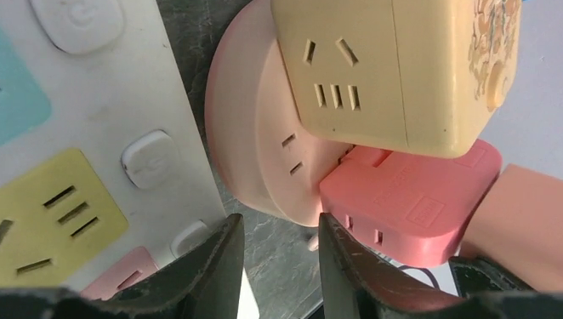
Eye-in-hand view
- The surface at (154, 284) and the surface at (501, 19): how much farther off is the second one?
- Roughly 26 mm farther from the camera.
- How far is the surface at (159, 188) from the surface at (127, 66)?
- 38 mm or so.
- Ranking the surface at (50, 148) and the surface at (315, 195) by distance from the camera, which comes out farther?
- My answer is the surface at (315, 195).
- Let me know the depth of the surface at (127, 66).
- 86 mm from the camera.
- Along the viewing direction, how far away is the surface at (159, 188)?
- Approximately 109 mm.
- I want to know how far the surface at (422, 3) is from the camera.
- It's about 84 mm away.
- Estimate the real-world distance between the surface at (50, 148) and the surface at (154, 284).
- That's roughly 37 mm.
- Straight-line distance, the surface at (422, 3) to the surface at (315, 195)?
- Around 88 mm, point to point.
